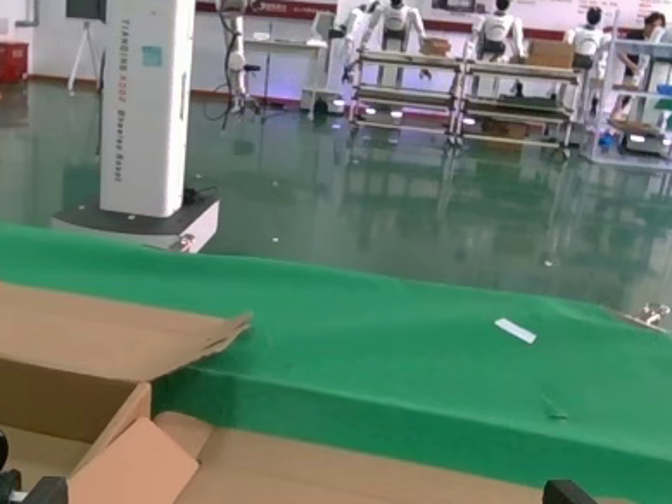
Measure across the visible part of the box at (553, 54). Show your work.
Physical size ≈ 34.2 cm
Endpoints: (530, 52), (573, 56)
Size in pixels = √((573 - 530)² + (56 - 52)²) = 43 px
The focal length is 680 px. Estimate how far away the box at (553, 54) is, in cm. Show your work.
Depth = focal length · physical size / size in pixels = 680 · 34.2 / 43 = 540.8 cm
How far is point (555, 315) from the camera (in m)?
0.707
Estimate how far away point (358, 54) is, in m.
5.880
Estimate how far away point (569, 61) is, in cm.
559.4
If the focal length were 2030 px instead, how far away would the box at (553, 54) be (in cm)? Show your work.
Depth = focal length · physical size / size in pixels = 2030 · 34.2 / 43 = 1614.6 cm
